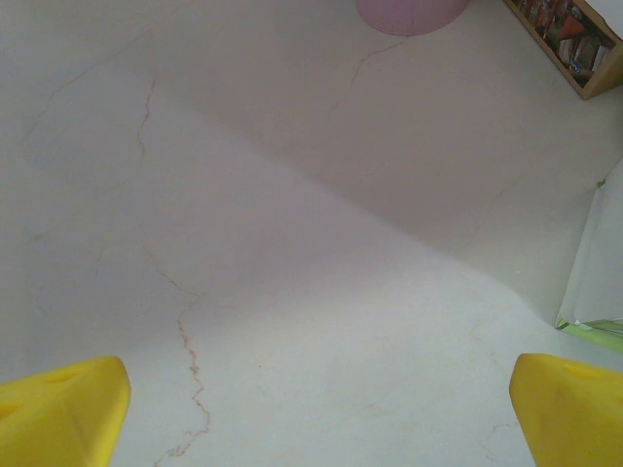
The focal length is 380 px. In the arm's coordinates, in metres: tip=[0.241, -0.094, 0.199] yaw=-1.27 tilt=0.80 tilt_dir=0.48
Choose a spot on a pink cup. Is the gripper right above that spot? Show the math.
Pink cup: at (392, 17)
Spot straight below the gripper: (368, 369)
Gap right in the image: about 0.039 m
Gap up in the image: about 0.282 m
Image right, in the arm's axes = (cos(yaw), sin(yaw)) = (cos(-1.27), sin(-1.27)) = (0.296, -0.955)
Image up, in the arm's axes = (-sin(yaw), cos(yaw)) = (0.955, 0.296)
Move = gap right * image right + gap up * image up = 0.039 * (0.296, -0.955) + 0.282 * (0.955, 0.296) = (0.281, 0.046) m
Target = tip + move = (0.241, -0.094) + (0.281, 0.046) = (0.522, -0.048) m
Length of the move = sqrt(0.281^2 + 0.046^2) = 0.285 m
Lined up (within 0.02 m)? 0.285 >= 0.02, so no
